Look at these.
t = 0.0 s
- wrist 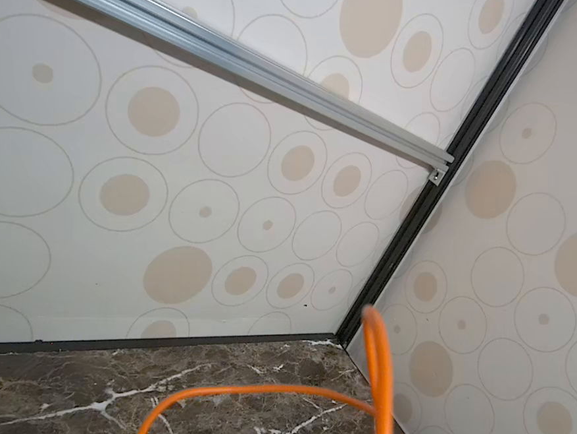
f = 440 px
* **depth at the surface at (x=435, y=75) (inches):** 29.5
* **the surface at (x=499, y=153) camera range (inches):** 31.4
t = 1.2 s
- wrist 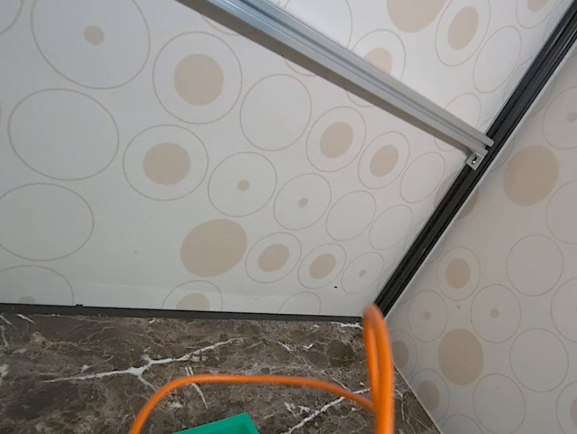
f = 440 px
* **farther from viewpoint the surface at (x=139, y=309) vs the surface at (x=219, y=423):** surface at (x=139, y=309)
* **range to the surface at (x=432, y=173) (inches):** 32.8
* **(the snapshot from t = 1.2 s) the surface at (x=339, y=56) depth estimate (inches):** 23.3
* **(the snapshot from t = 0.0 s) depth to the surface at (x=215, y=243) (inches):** 29.0
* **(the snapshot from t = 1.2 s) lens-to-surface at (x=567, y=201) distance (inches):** 27.7
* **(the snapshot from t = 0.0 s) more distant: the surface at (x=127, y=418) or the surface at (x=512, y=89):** surface at (x=512, y=89)
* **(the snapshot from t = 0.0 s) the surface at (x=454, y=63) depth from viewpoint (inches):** 29.8
